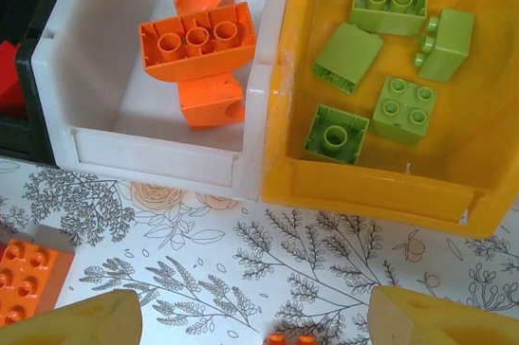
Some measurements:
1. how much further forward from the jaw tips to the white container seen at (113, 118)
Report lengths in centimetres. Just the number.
16.9
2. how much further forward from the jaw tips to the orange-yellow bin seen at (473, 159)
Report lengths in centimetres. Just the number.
10.9
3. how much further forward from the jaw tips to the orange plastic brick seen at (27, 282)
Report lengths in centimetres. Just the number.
8.7
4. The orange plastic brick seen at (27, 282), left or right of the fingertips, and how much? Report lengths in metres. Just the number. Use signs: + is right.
-0.124
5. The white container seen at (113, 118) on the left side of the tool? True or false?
true
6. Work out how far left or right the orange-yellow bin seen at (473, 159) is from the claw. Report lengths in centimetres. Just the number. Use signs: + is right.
11.9
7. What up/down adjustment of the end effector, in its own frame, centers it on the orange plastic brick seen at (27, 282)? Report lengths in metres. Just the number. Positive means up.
-0.073
